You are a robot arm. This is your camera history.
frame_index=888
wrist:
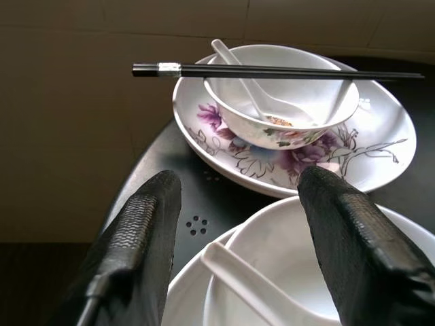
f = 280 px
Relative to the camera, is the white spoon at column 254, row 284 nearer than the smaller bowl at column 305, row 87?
Yes.
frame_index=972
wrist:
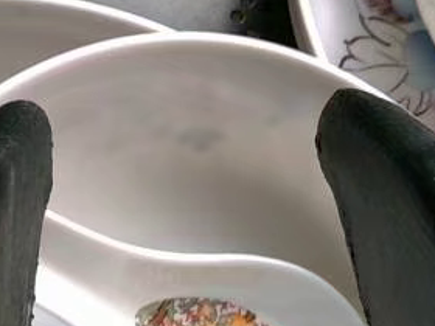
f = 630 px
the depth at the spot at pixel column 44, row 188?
~10.0 cm.
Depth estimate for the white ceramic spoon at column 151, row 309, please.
~15.3 cm.
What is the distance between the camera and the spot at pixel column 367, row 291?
~9.6 cm.
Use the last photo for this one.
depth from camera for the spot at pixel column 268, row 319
~15.9 cm.
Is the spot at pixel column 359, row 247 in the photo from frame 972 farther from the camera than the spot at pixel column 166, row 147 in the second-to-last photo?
No.
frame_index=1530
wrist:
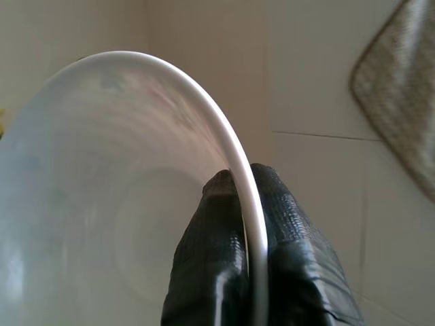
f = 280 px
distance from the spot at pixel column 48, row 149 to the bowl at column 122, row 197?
~4.1 cm.
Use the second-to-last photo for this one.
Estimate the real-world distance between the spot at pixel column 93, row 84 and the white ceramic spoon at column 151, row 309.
~5.6 cm.
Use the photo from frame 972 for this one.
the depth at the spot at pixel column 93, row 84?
~13.2 cm.
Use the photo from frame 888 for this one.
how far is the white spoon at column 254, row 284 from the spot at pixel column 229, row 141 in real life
~14.7 cm.
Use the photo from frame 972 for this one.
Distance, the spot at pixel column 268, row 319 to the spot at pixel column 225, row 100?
~5.4 cm.
